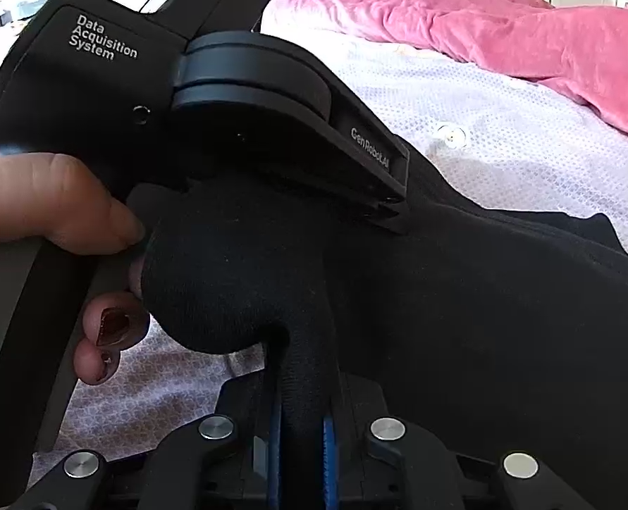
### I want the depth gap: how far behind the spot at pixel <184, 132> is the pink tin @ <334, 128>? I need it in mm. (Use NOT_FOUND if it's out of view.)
NOT_FOUND

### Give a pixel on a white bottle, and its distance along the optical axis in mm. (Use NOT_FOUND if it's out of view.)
NOT_FOUND

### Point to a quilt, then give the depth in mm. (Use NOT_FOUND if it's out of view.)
<622, 70>, 386 millimetres

